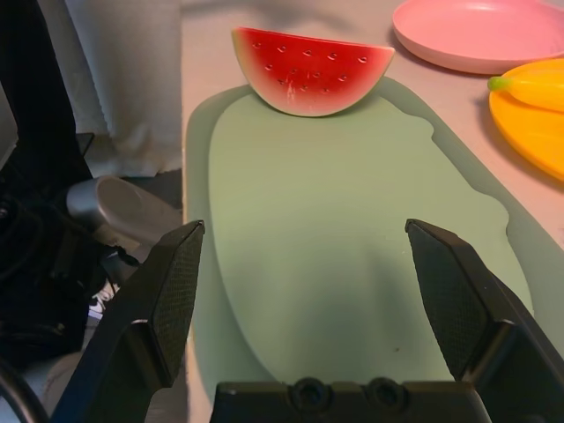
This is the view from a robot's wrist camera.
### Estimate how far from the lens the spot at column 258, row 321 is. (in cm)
Roughly 19.6 centimeters from the viewpoint.

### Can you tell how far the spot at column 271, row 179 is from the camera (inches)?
10.4 inches from the camera.

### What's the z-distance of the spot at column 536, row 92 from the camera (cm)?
28.6 centimeters from the camera.

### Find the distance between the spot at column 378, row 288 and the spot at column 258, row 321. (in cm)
Close to 7.2 centimeters.

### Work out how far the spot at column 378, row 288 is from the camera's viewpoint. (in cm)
20.2 centimeters.

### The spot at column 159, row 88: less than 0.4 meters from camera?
no

